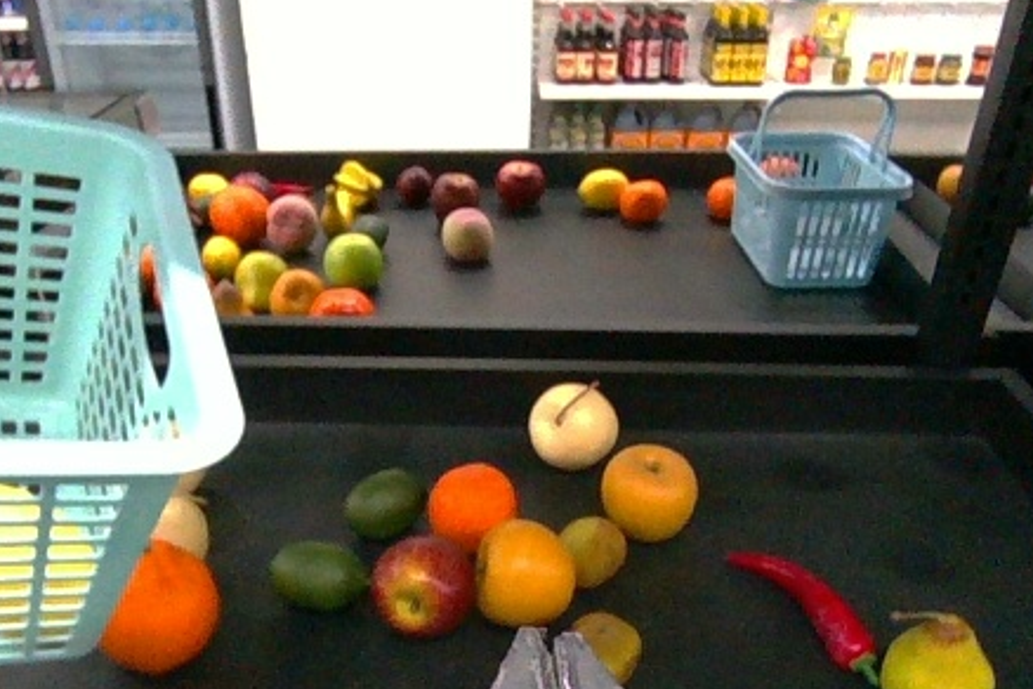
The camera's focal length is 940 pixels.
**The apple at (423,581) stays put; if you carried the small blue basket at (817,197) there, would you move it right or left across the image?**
left

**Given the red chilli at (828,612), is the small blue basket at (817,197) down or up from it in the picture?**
up

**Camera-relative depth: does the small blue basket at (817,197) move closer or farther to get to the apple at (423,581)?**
closer

